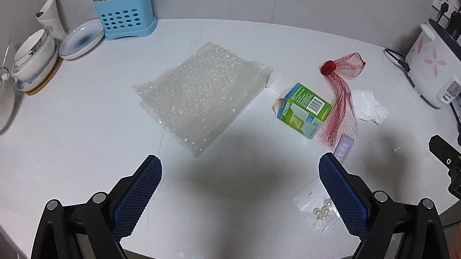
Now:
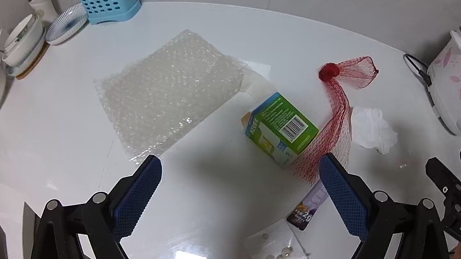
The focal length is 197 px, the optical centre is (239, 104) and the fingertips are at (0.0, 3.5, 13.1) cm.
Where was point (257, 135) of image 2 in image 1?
[289, 115]
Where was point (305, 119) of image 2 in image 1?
[322, 99]
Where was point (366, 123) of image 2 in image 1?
[362, 102]
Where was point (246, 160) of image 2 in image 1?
[282, 136]
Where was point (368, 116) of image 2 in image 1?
[363, 97]
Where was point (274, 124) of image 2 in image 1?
[301, 103]
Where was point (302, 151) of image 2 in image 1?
[323, 121]
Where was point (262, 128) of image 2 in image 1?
[293, 108]
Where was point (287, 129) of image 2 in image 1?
[312, 106]
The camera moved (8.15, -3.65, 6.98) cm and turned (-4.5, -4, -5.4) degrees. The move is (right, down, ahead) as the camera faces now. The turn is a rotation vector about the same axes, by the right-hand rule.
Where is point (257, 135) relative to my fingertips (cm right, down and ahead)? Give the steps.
Same point in image 1: (289, 115)
Lens distortion: small
Corrected for the turn = (289, 115) rotated by (4.5, 4, 5.4) degrees = (303, 105)
Shift in x = 303 - 257 = 46 px
Pixels from centre = 303 - 239 = 64 px
Depth = (focal length · move right - pixels from centre · move ahead) / shift = (197 · 8.15 - 64 · 6.98) / 46 = (1605.55 - 446.72) / 46 = 1158.83 / 46 = 25.2 cm
Right of the camera = (x - centre x) · depth / focal length = (257 - 239) · 25.2 / 197 = 2.3 cm
Down from the camera = (y - centre y) · depth / focal length = (135 - 104) · 25.2 / 197 = 4.0 cm
Offset = (right, down, depth) - fingertips = (2.3, 4.0, 25.2) - (0.0, 3.5, 13.1) = (2.3, 0.5, 12.1) cm
Would closing now pinch that exact spot? no
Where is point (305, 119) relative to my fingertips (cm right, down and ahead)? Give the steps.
Same point in image 1: (322, 99)
Lens distortion: too large to triangulate
Depth ≈ 23.0 cm
Right of the camera ≈ 8.1 cm
Down from the camera ≈ 1.9 cm
Offset = (right, down, depth) - fingertips = (8.1, 1.9, 23.0) - (0.0, 3.5, 13.1) = (8.1, -1.6, 9.9) cm
Would closing now pinch that exact spot? no
